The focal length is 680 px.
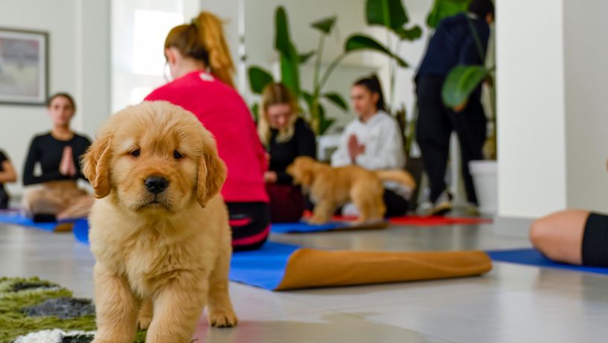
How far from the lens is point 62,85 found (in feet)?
35.8

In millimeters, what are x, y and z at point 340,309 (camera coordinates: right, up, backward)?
(112, -432, -2121)

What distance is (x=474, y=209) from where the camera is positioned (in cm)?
777

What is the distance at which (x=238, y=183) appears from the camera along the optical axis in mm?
3153

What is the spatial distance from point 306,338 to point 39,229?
3.97 meters

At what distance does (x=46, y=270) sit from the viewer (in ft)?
9.55

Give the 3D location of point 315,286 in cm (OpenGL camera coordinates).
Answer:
(4, -43, -253)

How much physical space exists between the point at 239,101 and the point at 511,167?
2.09 m

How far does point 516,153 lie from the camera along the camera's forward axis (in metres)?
4.33

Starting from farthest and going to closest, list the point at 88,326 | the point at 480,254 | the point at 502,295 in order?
the point at 480,254
the point at 502,295
the point at 88,326

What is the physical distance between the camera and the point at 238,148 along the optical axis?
3106 millimetres

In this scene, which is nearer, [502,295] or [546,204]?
[502,295]

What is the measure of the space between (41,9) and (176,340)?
34.7ft

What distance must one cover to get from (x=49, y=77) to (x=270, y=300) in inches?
380

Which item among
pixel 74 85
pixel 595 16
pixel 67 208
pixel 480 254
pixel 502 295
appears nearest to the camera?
pixel 502 295

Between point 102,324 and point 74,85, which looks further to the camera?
point 74,85

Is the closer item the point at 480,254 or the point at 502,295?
the point at 502,295

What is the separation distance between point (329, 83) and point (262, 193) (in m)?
9.38

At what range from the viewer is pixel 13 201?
33.3ft

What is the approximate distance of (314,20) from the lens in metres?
12.6

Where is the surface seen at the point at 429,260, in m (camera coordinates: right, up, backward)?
(0.51, -0.36, -2.74)

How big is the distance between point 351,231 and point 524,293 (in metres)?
2.70

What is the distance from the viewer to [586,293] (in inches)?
96.0
